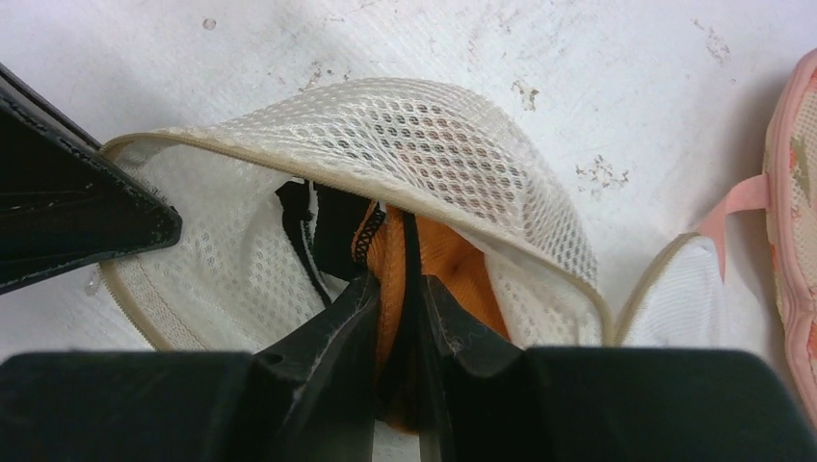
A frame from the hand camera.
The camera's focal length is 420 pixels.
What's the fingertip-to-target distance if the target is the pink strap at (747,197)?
About 23.9 centimeters straight-line.
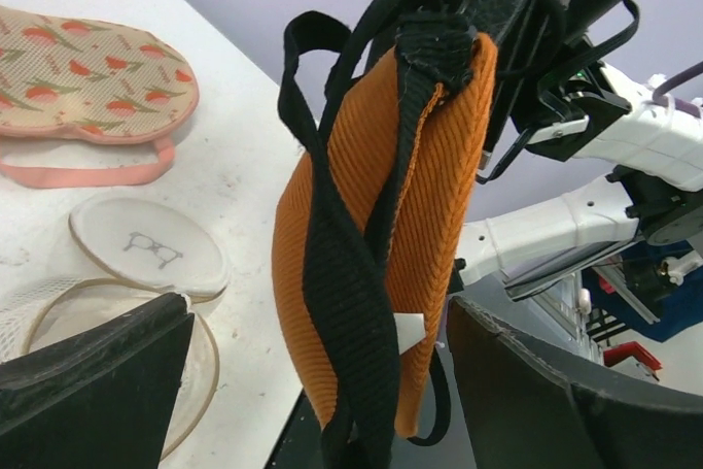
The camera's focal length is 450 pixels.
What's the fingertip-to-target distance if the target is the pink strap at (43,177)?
About 41.4 centimeters straight-line.
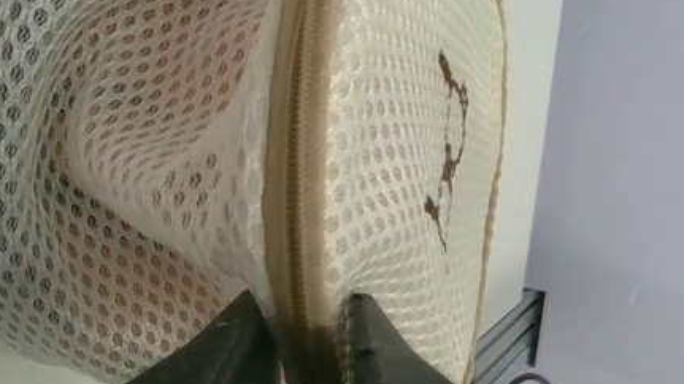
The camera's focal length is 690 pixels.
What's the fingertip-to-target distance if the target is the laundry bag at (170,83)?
About 5.6 centimeters straight-line.
